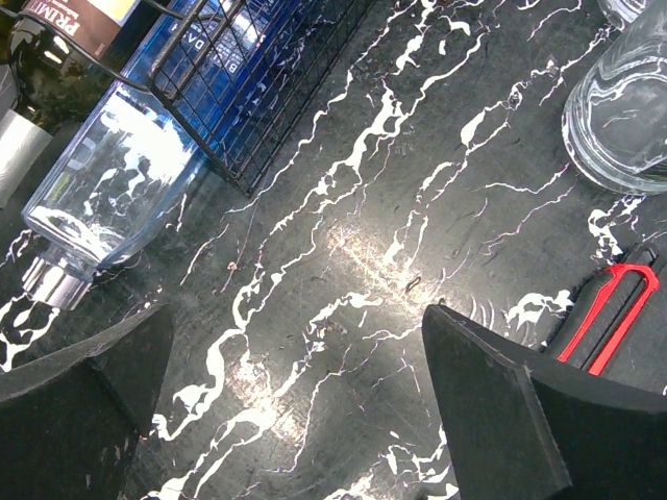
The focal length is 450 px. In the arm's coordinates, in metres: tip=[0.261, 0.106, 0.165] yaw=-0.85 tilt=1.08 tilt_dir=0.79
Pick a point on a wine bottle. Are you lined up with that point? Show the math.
Wine bottle: at (60, 80)
Where the gripper would land if lowered straight down: (326, 329)
Gap right in the picture ≈ -0.160 m
Gap up in the picture ≈ 0.154 m
Picture right, in the arm's axes = (cos(yaw), sin(yaw)) = (cos(-0.85), sin(-0.85)) = (0.660, -0.751)
Picture up, in the arm's axes = (-sin(yaw), cos(yaw)) = (0.751, 0.660)
Move = gap right * picture right + gap up * picture up = -0.160 * (0.660, -0.751) + 0.154 * (0.751, 0.660) = (0.010, 0.222) m
Target = tip + move = (0.261, 0.106) + (0.010, 0.222) = (0.271, 0.328) m
Distance to move = sqrt(0.010^2 + 0.222^2) = 0.222 m
Lined up (within 0.02 m)? 0.222 >= 0.02, so no
